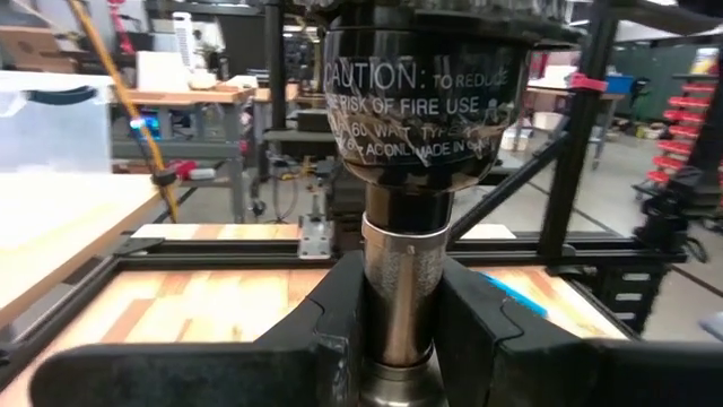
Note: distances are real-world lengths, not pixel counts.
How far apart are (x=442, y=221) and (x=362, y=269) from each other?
0.077 ft

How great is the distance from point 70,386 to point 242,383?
0.017 meters

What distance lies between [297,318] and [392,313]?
0.089 ft

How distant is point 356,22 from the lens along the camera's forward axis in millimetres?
67

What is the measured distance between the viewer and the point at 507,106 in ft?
0.240

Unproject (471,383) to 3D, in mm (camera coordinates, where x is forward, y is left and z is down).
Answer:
(72, -21, 35)

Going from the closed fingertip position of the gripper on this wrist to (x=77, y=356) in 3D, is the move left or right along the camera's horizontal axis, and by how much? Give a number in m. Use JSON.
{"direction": "left", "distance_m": 0.037}

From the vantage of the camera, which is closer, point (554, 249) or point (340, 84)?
point (340, 84)

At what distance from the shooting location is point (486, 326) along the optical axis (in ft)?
0.214

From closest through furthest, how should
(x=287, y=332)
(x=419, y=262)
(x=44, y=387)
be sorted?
(x=44, y=387) → (x=287, y=332) → (x=419, y=262)

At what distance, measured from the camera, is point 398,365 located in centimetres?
9.0

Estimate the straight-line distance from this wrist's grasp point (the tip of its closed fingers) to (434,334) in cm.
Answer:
2.3

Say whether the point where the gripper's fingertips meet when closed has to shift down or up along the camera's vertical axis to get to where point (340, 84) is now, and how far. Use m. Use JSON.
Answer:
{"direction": "up", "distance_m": 0.043}

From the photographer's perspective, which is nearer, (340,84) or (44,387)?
(44,387)

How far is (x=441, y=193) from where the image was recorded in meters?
0.081

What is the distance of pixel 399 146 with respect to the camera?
0.235ft

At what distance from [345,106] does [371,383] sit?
66 mm

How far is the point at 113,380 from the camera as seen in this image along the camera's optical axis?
35 millimetres

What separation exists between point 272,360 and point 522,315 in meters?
0.051

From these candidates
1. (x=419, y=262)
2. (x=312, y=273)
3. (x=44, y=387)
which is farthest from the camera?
(x=312, y=273)

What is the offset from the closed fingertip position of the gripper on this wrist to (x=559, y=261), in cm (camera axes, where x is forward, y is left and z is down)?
(44.2, -28.6, 6.4)

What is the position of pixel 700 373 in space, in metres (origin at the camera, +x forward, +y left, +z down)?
(0.036, -0.034, 0.017)

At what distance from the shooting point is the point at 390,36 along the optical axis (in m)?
0.066

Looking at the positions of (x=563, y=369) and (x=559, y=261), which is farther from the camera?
(x=559, y=261)

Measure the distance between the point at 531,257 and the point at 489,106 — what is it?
54.5 cm

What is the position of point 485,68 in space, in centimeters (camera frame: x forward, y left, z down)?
(6.8, -2.3, -2.6)

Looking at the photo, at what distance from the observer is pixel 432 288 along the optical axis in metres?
0.086
